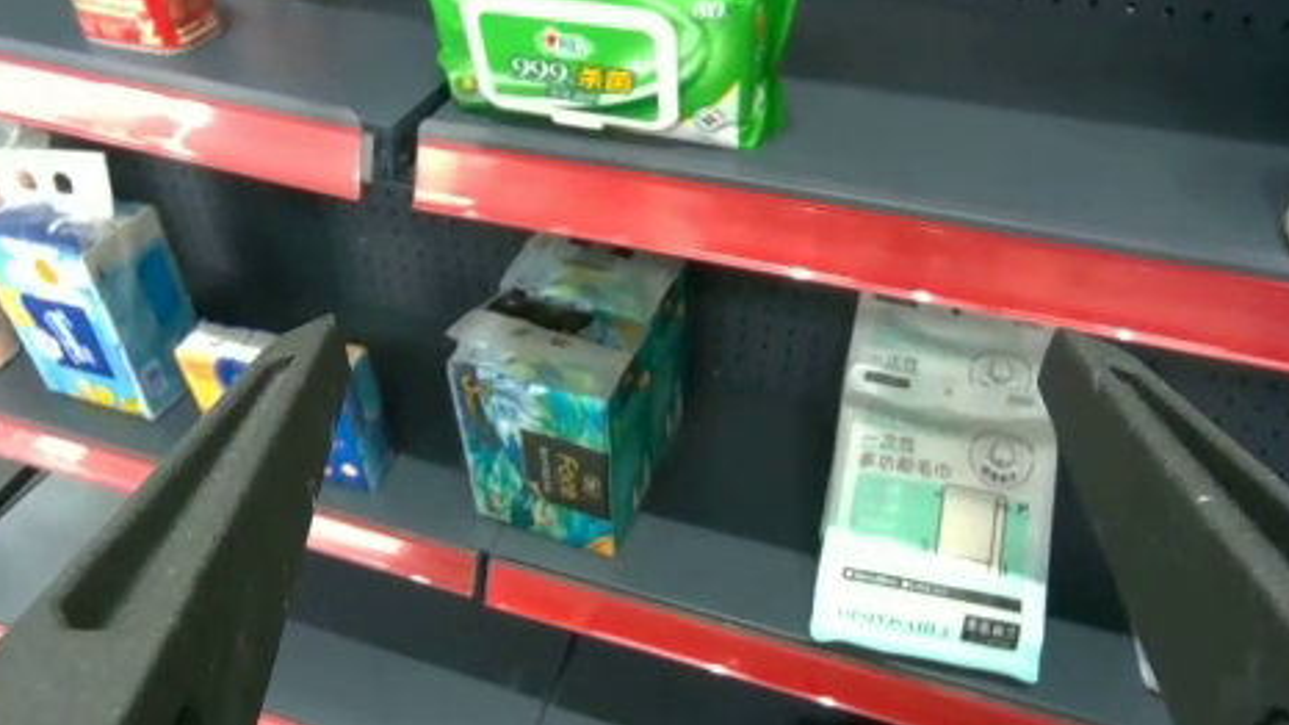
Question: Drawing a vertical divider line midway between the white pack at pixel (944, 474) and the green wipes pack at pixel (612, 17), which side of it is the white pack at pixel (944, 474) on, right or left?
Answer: Right.

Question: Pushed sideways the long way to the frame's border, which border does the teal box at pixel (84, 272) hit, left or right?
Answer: Right.

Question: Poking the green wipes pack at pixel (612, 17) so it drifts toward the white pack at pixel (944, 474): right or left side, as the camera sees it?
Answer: Left.

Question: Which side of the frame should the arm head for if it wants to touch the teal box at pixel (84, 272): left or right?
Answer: Left.

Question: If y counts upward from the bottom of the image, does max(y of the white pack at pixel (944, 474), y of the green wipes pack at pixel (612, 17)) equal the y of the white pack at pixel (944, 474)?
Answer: No.

